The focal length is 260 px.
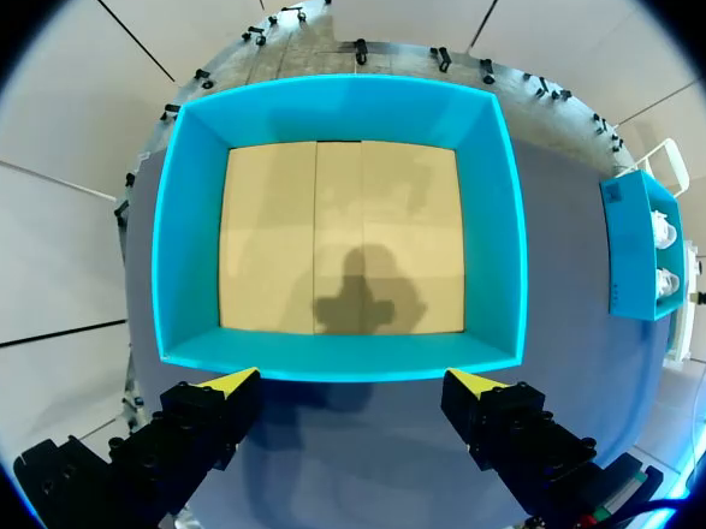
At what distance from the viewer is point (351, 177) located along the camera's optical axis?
1.132 feet

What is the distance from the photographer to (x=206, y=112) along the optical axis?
238 mm

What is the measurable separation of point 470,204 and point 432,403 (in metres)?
0.296

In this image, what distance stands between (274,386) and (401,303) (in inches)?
8.74

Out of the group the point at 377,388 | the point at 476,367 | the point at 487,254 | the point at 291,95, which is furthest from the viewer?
the point at 377,388

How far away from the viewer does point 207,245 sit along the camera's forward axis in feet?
1.014

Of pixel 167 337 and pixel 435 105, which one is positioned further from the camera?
pixel 435 105

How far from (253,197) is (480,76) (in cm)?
175.6

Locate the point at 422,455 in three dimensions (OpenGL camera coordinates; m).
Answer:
(0.118, -0.319, -0.328)

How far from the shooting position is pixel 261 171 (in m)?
0.345

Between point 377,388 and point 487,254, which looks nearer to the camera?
point 487,254

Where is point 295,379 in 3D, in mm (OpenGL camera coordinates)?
(-50, -99, -200)

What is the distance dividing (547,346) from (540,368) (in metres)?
0.041

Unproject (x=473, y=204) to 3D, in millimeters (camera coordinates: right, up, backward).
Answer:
(160, 81, -307)

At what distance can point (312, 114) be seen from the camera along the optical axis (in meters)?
0.280

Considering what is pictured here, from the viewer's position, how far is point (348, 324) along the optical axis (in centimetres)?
33.5

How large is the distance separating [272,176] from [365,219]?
0.151 m

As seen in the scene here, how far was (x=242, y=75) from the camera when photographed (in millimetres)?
1173

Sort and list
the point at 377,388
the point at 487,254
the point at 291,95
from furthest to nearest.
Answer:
the point at 377,388 > the point at 487,254 > the point at 291,95

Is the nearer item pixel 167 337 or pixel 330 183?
pixel 167 337

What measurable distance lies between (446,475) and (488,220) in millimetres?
444

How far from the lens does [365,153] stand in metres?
0.346

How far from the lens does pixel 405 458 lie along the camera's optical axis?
32.8cm
